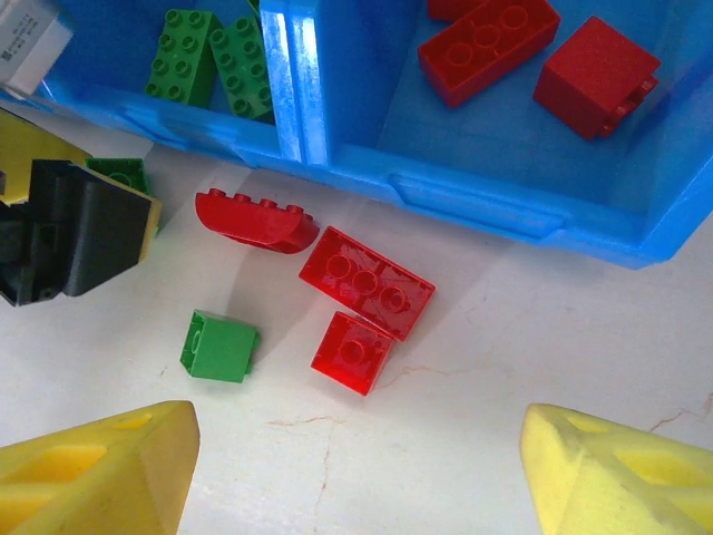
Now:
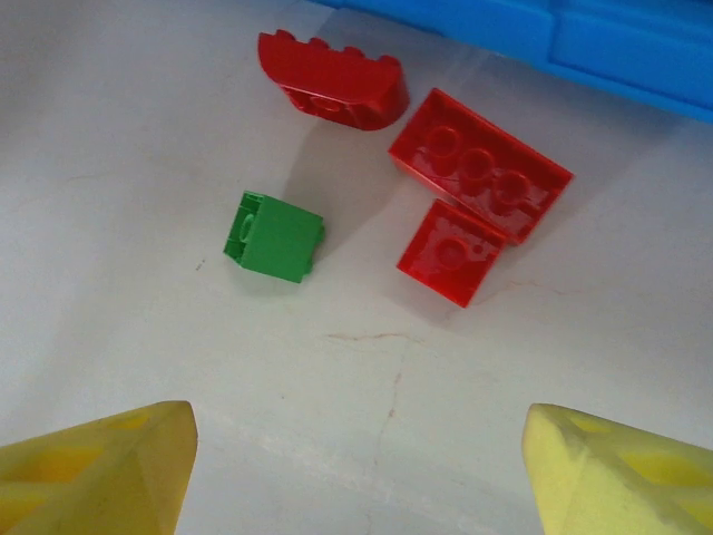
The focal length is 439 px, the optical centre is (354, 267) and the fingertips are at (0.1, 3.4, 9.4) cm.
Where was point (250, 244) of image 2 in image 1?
[197, 355]
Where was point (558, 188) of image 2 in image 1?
[426, 297]
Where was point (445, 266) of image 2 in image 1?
[347, 363]
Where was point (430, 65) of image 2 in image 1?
[332, 202]
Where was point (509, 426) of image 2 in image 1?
[419, 488]
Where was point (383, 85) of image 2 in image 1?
[291, 227]
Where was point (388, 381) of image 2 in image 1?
[319, 458]
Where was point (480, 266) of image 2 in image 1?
[374, 362]
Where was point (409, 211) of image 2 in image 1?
[325, 316]
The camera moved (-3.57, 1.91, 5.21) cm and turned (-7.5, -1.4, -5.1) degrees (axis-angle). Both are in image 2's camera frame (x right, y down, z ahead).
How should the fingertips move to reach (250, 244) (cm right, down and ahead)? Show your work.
In image 1: (197, 355)
Lens distortion: small
Without the rotation = (197, 355) rotated by (7.5, 1.4, 5.1) degrees = (207, 283)
Parallax in x = 207 - 250 = -43 px
Pixels from centre = 207 - 354 = -147 px
Depth = (focal length * move right - pixels from centre * move ahead) / parallax = (439 * (-3.57) - (-147) * 5.21) / (-43) = (-1567.23 - (-765.87)) / (-43) = -801.36 / (-43) = 18.6 cm
Right of the camera = (x - centre x) * depth / focal length = (250 - 354) * 18.6 / 439 = -4.4 cm
Down from the camera = (y - centre y) * depth / focal length = (244 - 267) * 18.6 / 439 = -1.0 cm
From the fingertips = (right, down, depth) - fingertips = (-4.4, -1.0, 18.6) - (0.1, 3.4, 9.4) = (-4.5, -4.4, 9.2) cm
Between the fingers? no
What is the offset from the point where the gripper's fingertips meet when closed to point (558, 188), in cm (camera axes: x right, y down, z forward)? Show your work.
In image 1: (426, 297)
Lens distortion: small
Without the rotation = (426, 297) rotated by (7.5, 1.4, 5.1) degrees = (437, 246)
Parallax in x = 437 - 558 = -121 px
Pixels from centre = 437 - 354 = 83 px
Depth = (focal length * move right - pixels from centre * move ahead) / parallax = (439 * (-3.57) - 83 * 5.21) / (-121) = (-1567.23 - 432.43) / (-121) = -1999.66 / (-121) = 16.5 cm
Right of the camera = (x - centre x) * depth / focal length = (558 - 354) * 16.5 / 439 = 7.7 cm
Down from the camera = (y - centre y) * depth / focal length = (188 - 267) * 16.5 / 439 = -3.0 cm
From the fingertips = (right, down, depth) - fingertips = (7.7, -3.0, 16.5) - (0.1, 3.4, 9.4) = (7.6, -6.4, 7.1) cm
Between the fingers? no
